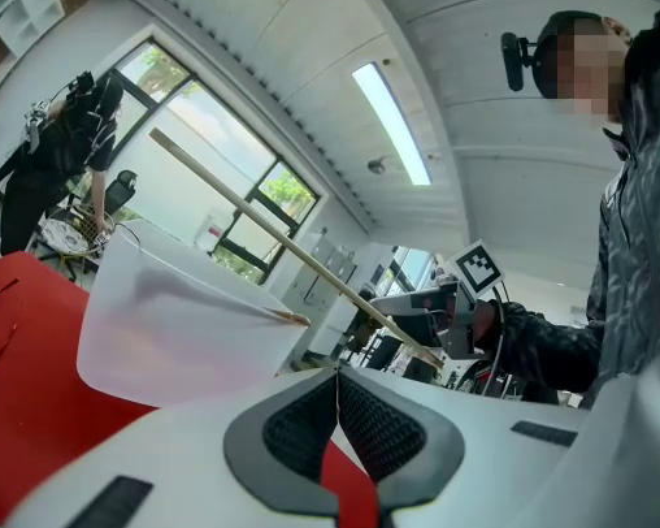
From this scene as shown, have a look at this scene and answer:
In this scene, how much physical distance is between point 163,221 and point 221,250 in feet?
2.729

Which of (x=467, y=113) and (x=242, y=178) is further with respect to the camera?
(x=242, y=178)

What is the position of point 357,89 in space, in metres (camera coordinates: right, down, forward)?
(0.240, -1.625, 1.442)

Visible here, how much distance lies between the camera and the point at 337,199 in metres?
3.001

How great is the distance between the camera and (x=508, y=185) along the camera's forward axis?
4.478 feet

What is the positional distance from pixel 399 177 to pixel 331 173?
101.8 cm

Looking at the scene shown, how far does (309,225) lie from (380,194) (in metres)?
1.139

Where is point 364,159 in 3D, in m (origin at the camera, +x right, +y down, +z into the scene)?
(0.426, -1.330, 2.269)

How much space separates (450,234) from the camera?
2.427 metres

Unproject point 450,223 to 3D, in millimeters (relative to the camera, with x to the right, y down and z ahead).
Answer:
(1647, -574, 2375)

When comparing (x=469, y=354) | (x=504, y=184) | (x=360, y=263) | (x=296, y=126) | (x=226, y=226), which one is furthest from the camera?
(x=360, y=263)

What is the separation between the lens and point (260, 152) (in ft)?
8.097

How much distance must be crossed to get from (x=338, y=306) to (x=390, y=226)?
5.385 ft

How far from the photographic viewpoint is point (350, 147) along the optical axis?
2210 mm

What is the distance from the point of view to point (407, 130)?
1225mm

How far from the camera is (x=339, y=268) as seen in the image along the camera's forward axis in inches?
111.65

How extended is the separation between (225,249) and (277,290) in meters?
0.902

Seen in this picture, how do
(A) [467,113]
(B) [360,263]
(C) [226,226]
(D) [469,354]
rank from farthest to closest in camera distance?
(B) [360,263]
(C) [226,226]
(A) [467,113]
(D) [469,354]

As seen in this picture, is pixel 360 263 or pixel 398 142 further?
pixel 360 263

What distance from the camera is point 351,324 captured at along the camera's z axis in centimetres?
325.3

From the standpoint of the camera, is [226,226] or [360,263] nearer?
[226,226]

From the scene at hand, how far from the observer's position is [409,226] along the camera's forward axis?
297.3 centimetres

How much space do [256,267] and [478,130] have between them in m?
2.993
